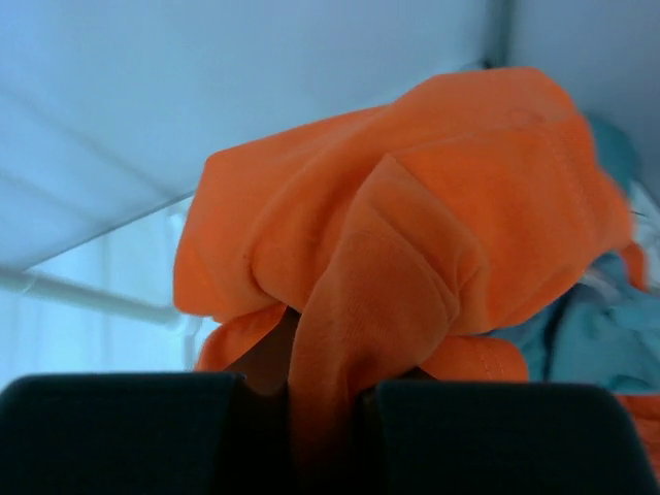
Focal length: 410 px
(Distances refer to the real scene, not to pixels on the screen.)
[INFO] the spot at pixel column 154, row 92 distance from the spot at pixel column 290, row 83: 188 millimeters
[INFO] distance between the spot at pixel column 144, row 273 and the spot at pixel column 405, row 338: 696 millimeters
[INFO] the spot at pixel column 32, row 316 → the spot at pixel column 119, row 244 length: 213 millimeters
